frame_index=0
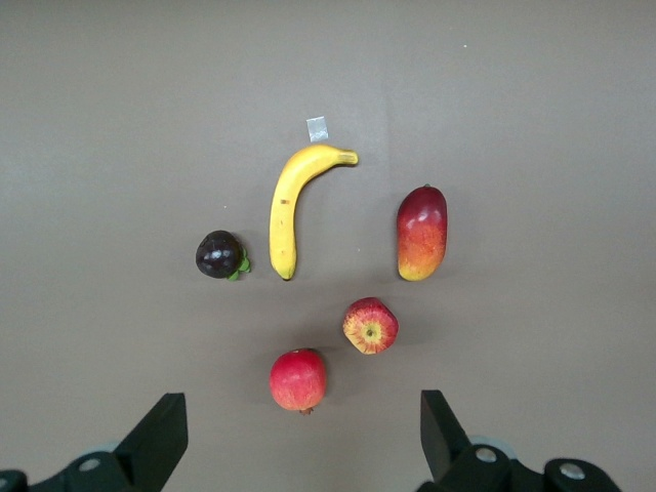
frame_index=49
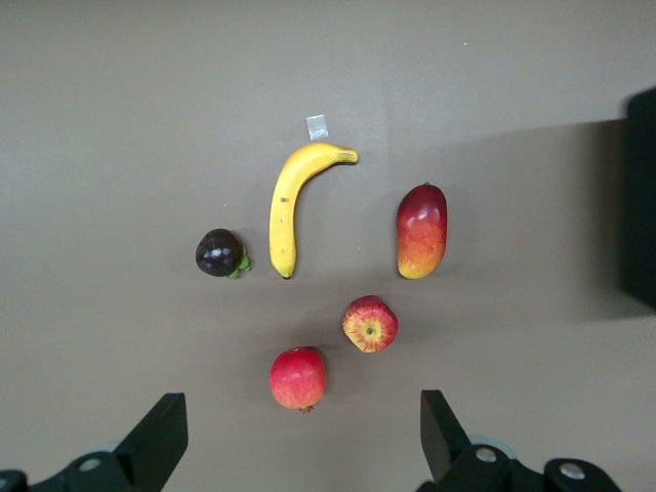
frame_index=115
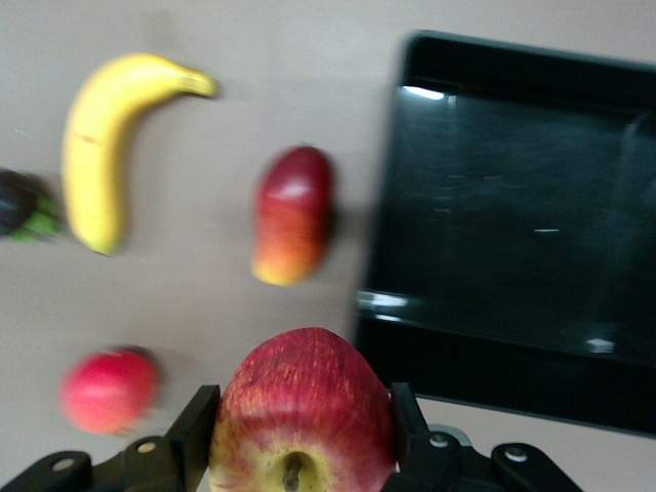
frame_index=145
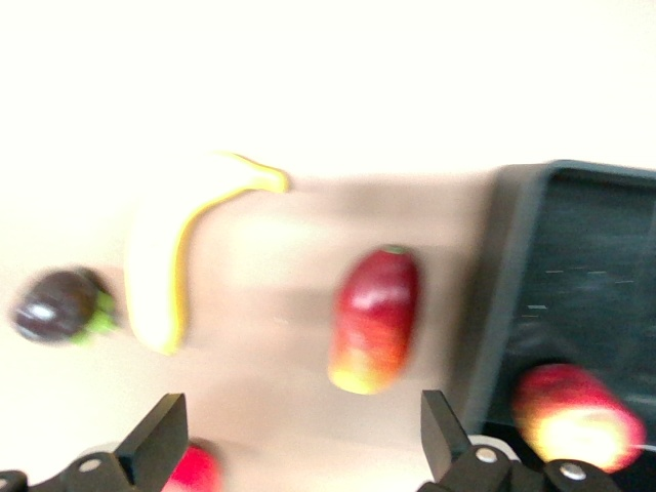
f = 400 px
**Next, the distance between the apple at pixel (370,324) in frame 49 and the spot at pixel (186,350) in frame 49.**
Roughly 10.9 in

